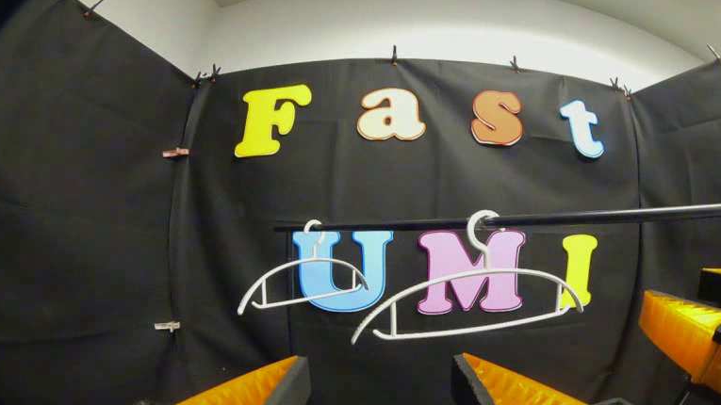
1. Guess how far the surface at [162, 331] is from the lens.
In this image, the depth of the surface at [162, 331] is roughly 805 millimetres.
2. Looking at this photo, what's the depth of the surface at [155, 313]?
The distance from the camera to the surface at [155, 313] is 802 millimetres.
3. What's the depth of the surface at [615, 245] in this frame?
The surface at [615, 245] lies at roughly 830 millimetres from the camera.
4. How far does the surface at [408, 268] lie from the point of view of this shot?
The surface at [408, 268] has a depth from the camera of 929 millimetres.
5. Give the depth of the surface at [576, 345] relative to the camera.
In this image, the depth of the surface at [576, 345] is roughly 782 millimetres.
